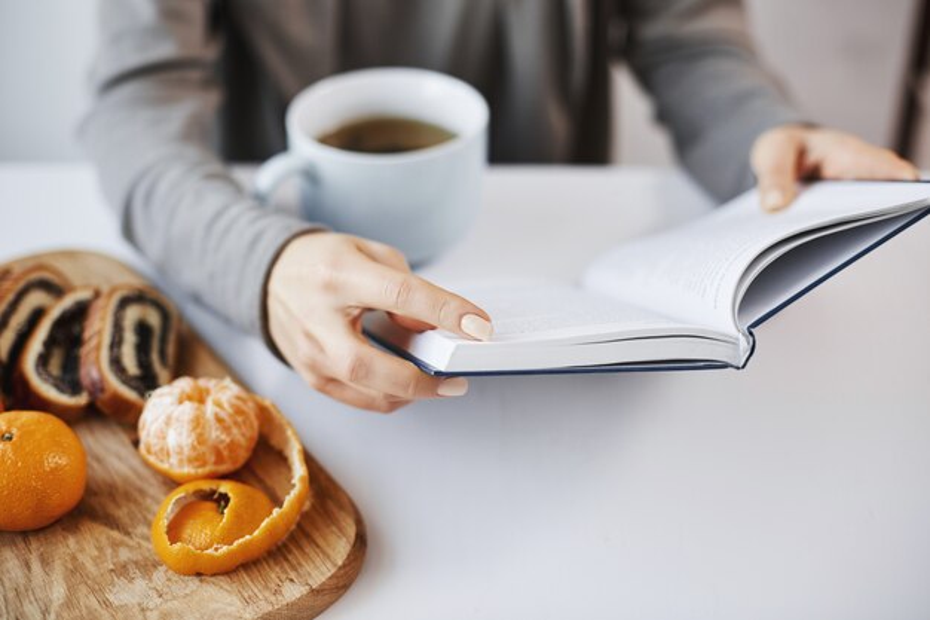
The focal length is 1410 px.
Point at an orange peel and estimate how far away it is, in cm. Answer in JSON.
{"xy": [265, 530], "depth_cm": 63.9}
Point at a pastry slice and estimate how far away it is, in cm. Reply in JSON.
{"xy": [128, 348], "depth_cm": 74.9}
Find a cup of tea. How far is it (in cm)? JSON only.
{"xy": [385, 158], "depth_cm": 78.0}
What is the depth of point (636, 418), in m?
0.733
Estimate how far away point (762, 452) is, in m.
0.711
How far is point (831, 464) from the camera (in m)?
0.704
